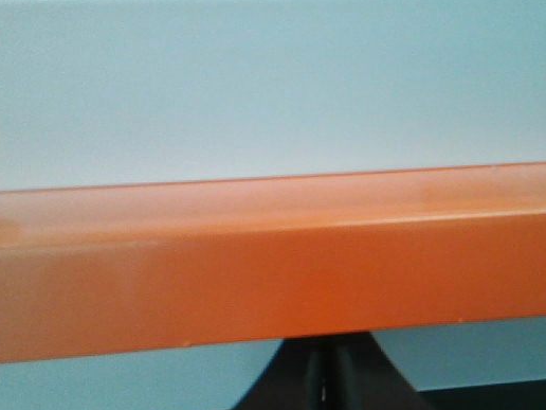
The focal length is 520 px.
Input: What 3D move, in the hand's own frame, puts the fingertips on the orange bar?
Output: Right 1 mm / up 31 mm / back 22 mm.
